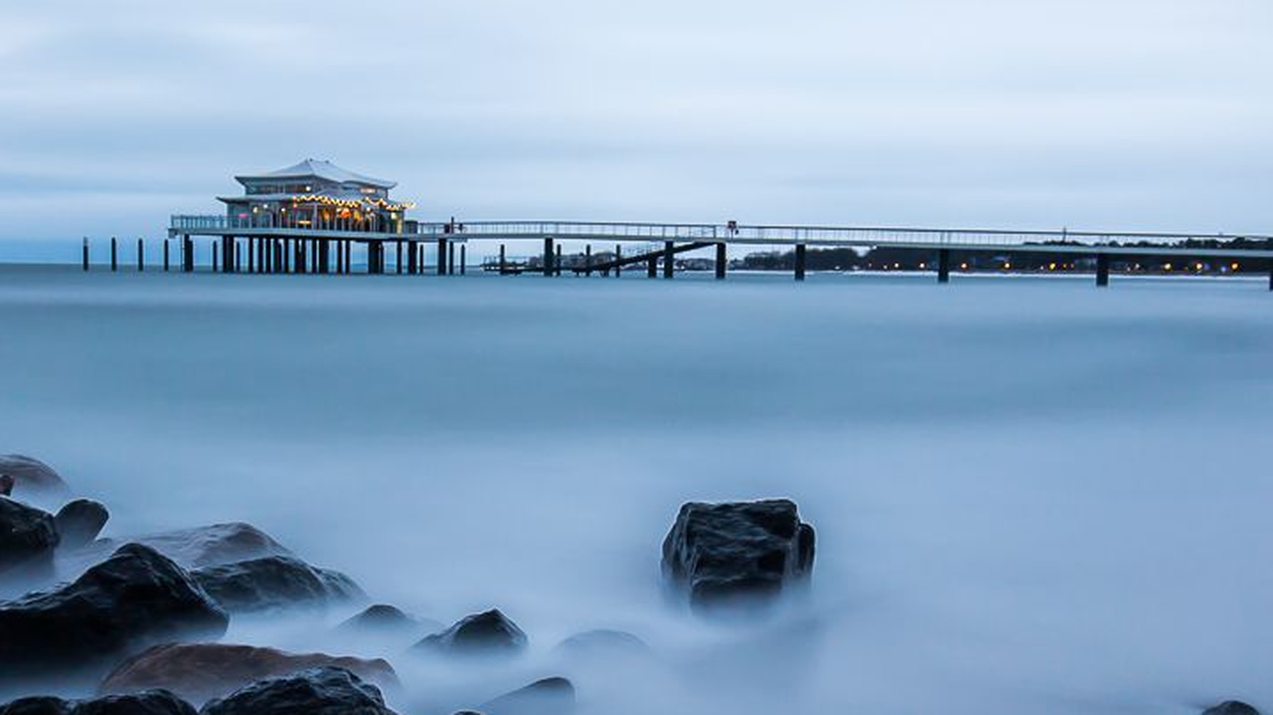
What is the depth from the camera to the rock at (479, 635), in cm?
409.8
